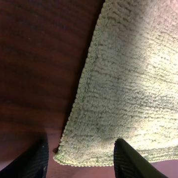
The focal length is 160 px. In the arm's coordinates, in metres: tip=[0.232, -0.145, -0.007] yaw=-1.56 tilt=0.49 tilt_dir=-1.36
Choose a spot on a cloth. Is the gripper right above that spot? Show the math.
Cloth: at (157, 84)
Spot straight below the gripper: (71, 138)
Gap right in the image ≈ 0.070 m
Gap up in the image ≈ 0.026 m
Image right, in the arm's axes = (cos(yaw), sin(yaw)) = (cos(-1.56), sin(-1.56)) = (0.011, -1.000)
Image up, in the arm's axes = (-sin(yaw), cos(yaw)) = (1.000, 0.011)
Move = gap right × image right + gap up × image up = 0.070 × (0.011, -1.000) + 0.026 × (1.000, 0.011) = (0.027, -0.070) m
Target = tip + move = (0.232, -0.145) + (0.027, -0.070) = (0.259, -0.215) m
Distance to move = √(0.027² + (-0.070)²) = 0.075 m
Lined up (within 0.02 m)? 0.075 ≥ 0.02, so no
